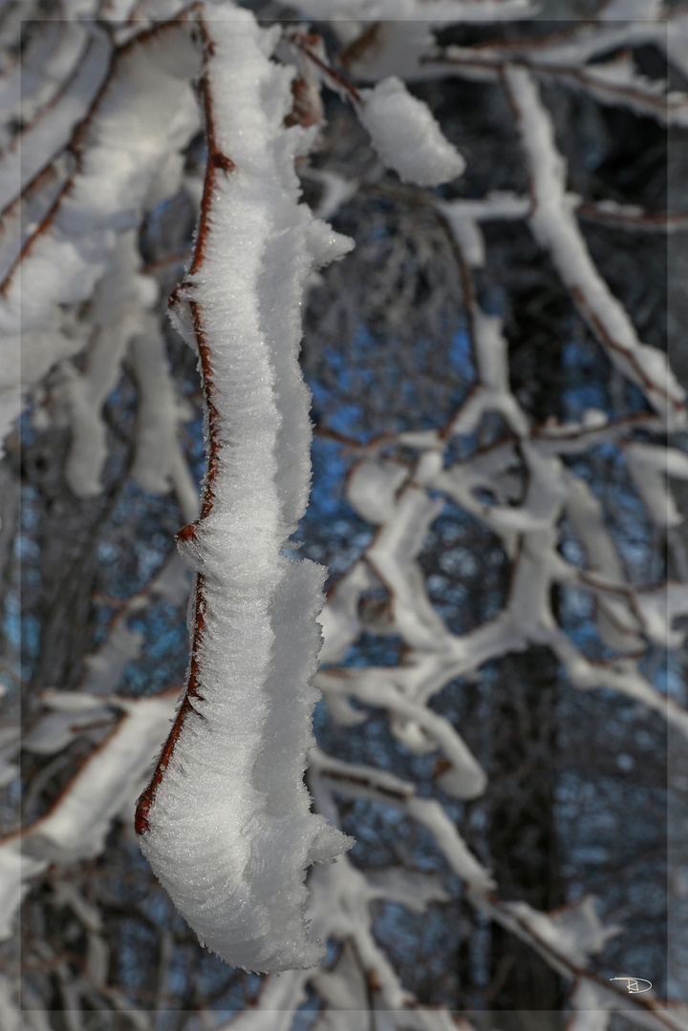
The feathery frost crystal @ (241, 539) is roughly 1 inch across.
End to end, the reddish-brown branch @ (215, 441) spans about 6 inches.
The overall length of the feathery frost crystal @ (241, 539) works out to 7 inches.
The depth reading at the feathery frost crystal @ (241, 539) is 8 inches.
